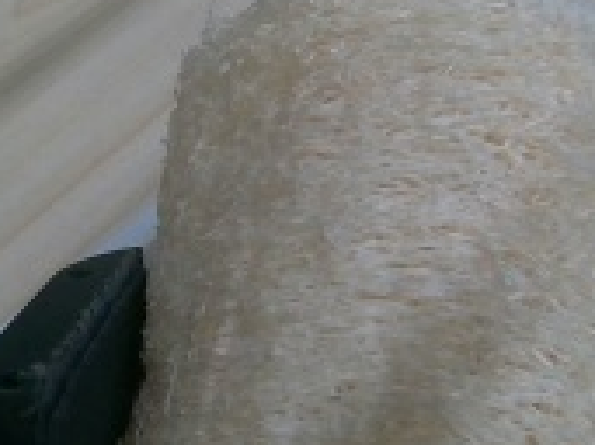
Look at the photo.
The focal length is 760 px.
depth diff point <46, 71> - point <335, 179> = 0.12 metres
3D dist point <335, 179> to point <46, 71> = 0.14 metres
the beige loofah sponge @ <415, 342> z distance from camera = 0.06 metres
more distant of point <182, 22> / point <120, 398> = Point <182, 22>
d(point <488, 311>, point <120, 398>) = 0.04 metres
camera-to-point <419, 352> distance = 0.06 metres
